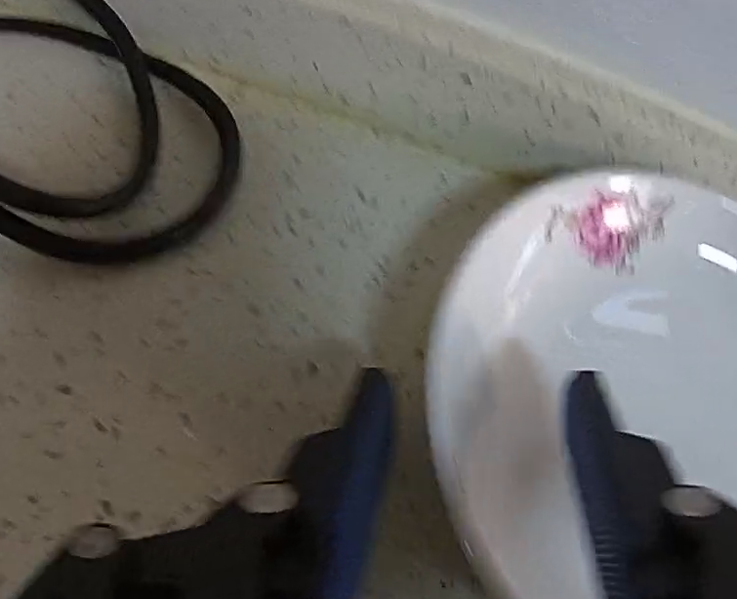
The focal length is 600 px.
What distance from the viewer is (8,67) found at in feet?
0.537

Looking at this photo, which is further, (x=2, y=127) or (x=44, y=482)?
(x=2, y=127)

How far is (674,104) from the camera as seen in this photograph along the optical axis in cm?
15.0

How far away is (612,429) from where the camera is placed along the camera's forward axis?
3.71 inches

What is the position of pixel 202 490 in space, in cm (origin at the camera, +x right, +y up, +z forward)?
(-3.5, -3.9, 11.7)

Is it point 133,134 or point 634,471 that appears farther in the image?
point 133,134

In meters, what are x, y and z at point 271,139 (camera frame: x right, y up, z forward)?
(-0.029, 0.046, 0.170)

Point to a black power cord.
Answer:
(76, 142)

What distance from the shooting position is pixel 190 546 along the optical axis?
0.256ft

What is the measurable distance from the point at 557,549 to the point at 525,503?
0.042 ft

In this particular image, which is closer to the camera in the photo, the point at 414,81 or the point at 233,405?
the point at 233,405

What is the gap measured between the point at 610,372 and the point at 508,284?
1.56 inches

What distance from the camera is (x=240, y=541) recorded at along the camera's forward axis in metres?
0.076

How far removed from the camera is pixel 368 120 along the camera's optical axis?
0.177m

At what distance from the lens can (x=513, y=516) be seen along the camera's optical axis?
0.121 metres

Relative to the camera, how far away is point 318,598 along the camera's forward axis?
7.2 centimetres

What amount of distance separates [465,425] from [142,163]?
0.106 metres

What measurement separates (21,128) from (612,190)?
0.172 m
